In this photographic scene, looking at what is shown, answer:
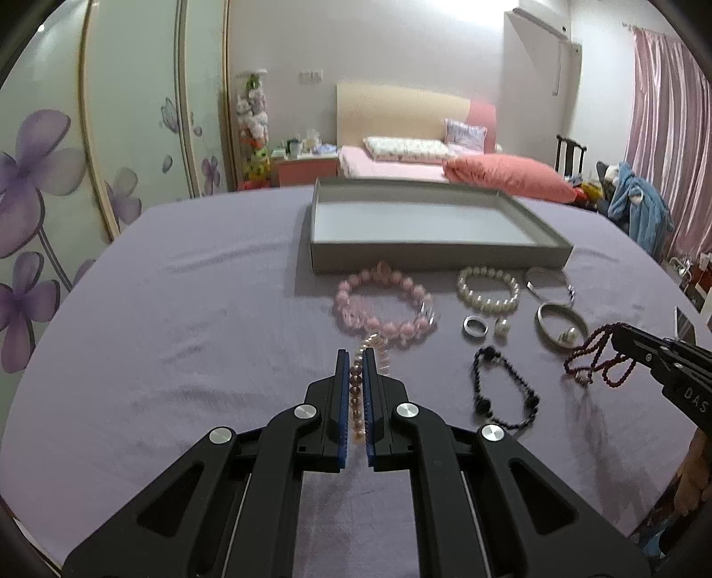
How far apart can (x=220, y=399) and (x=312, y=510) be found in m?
0.09

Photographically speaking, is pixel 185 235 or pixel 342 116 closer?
pixel 185 235

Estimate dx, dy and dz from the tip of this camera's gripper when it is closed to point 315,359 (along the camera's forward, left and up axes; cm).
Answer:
(4.9, 2.7, -1.3)

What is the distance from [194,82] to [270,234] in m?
1.51

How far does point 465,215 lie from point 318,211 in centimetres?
21.4

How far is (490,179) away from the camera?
1111 mm

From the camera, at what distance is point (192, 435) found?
12.8 cm

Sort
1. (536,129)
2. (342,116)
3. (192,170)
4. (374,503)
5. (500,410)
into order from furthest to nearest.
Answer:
(536,129) → (342,116) → (192,170) → (500,410) → (374,503)

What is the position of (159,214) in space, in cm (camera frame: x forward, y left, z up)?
(38.0, 34.5, 13.2)

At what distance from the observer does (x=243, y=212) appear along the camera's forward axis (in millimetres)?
361

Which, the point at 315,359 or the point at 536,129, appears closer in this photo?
the point at 315,359

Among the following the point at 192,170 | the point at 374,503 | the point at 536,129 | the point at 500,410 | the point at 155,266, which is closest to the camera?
the point at 374,503

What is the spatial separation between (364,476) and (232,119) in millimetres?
2232

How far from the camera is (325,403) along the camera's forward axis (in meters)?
0.08

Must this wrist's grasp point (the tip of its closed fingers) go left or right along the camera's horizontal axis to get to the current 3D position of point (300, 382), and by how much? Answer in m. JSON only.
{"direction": "left", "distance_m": 0.035}

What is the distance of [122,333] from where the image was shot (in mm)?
180

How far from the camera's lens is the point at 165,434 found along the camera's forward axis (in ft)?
0.41

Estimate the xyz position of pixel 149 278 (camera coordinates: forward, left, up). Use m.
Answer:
(0.241, 0.226, 0.011)

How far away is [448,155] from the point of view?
5.553 ft

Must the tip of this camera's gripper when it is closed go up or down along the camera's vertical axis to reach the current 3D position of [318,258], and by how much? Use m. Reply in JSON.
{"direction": "up", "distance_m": 0.062}

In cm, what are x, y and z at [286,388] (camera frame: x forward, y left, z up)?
(16.1, 4.3, -6.2)

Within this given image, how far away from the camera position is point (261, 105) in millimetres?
1554

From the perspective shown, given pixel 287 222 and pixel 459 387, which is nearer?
pixel 459 387

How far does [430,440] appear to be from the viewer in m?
0.06

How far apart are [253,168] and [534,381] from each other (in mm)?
2112

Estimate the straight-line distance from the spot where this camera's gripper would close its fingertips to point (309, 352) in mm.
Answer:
63

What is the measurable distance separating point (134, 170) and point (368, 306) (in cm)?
105.9
